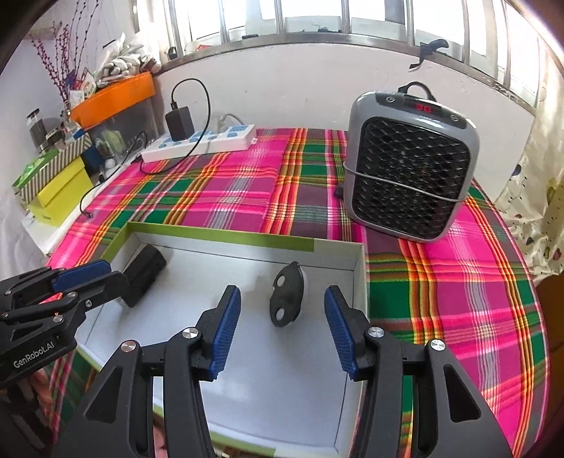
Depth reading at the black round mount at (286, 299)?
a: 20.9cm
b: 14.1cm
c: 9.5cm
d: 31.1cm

b

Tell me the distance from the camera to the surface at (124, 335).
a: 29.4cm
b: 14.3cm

b

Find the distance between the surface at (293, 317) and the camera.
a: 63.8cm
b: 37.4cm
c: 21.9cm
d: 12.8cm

d

